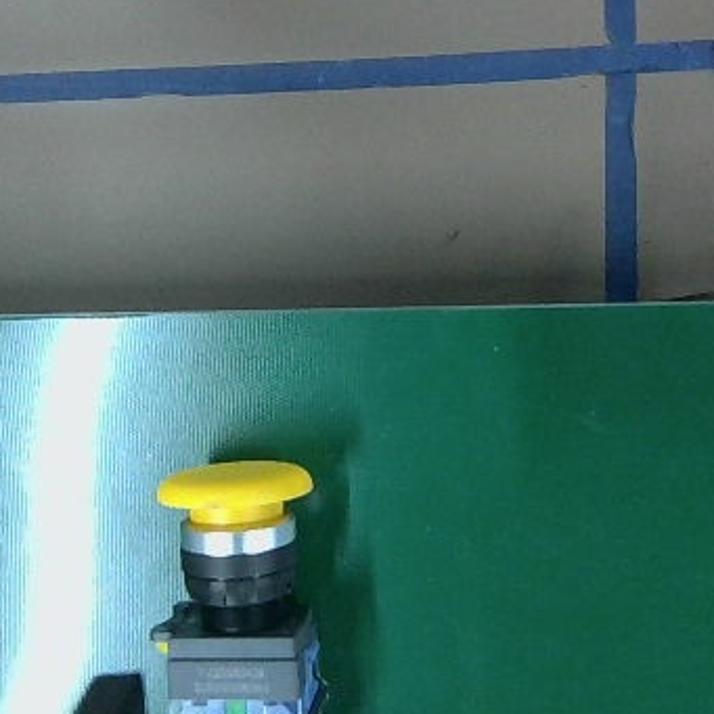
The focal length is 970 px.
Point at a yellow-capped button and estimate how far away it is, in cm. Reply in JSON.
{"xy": [246, 493], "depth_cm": 23.5}
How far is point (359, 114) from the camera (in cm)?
32.8
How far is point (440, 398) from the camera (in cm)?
25.4
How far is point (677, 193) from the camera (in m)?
0.315
